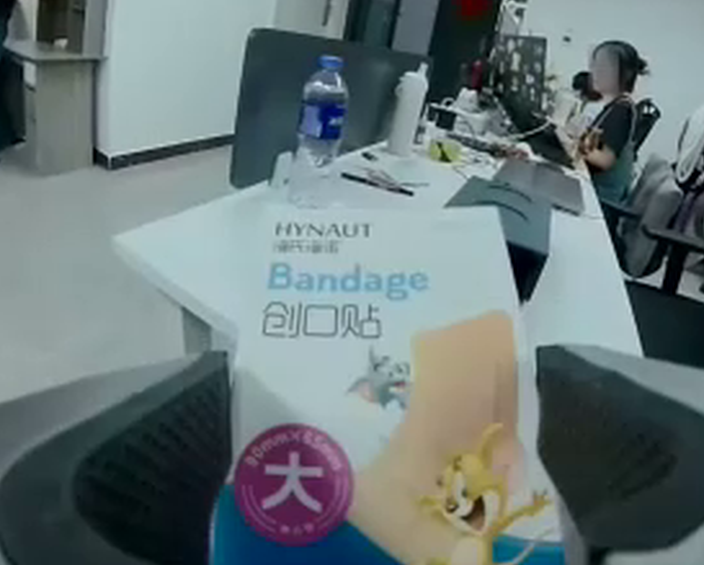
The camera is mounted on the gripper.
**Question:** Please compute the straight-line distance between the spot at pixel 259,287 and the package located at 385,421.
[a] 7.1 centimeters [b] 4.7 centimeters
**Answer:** b

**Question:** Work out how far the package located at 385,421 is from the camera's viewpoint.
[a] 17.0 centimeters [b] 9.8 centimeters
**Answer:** b

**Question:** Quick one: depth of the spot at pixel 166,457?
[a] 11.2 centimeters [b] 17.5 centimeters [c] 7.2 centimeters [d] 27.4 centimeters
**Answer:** c

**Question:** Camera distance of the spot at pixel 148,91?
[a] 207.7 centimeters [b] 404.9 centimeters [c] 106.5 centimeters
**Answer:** a

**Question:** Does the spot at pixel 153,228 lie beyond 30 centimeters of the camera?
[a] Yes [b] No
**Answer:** a

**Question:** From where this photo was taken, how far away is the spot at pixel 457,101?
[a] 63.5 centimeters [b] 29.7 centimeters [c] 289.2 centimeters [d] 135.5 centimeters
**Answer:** d

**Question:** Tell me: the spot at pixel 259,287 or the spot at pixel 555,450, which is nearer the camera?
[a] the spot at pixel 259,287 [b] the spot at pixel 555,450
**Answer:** b

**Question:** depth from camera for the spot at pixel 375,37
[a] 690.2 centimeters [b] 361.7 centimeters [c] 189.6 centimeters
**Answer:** b

